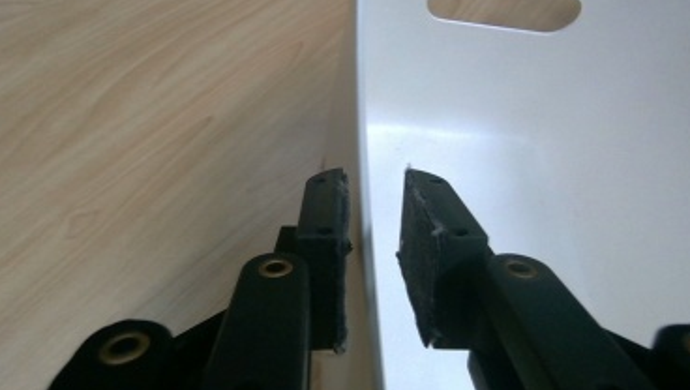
1. What's the spatial distance between the surface at (120, 2) and the surface at (638, 42)? Answer in metres.
About 0.352 m.
2. Between the surface at (593, 137) and the surface at (111, 40), how far is it? Answer in metres.
About 0.339 m.
3. Need to know how much deeper the surface at (111, 40) is than the surface at (0, 374). Answer in metres.
About 0.101 m.
4. In this picture, how far from the camera is the surface at (120, 2)? Answer in metres.
About 0.309 m.
5. If I'm looking through this camera, how far away is the surface at (104, 143)? Answer in metres.
About 0.253 m.
6. Next, the distance between the surface at (687, 274) and the surface at (0, 374). Answer in metres.
About 0.351 m.
7. How far is the surface at (638, 42) from me, looking through this camera? Answer in metres.
About 0.227 m.
8. Can you see whether the surface at (687, 274) or the surface at (593, 137) is farther from the camera?
The surface at (593, 137).
